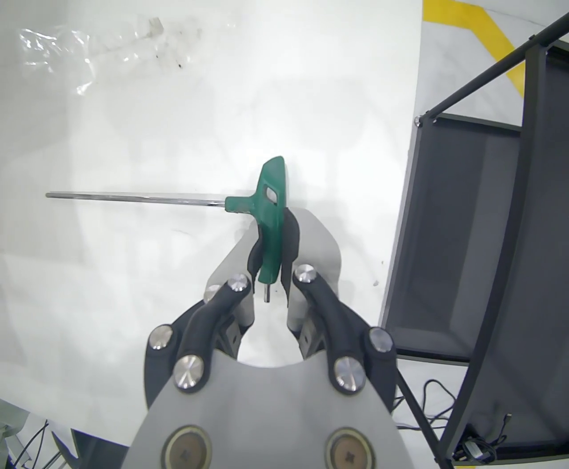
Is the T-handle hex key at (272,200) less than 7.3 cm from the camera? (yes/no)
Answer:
No
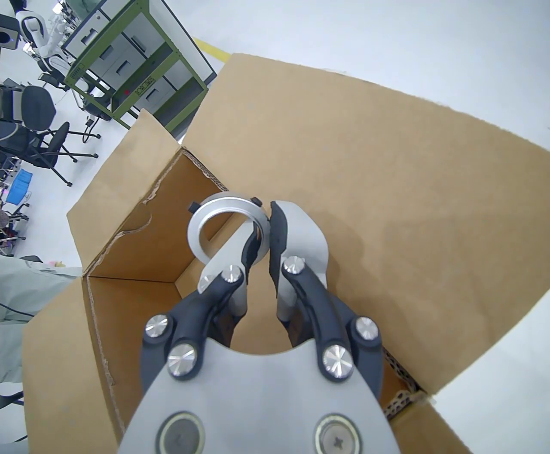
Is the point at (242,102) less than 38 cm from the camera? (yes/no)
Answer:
Yes
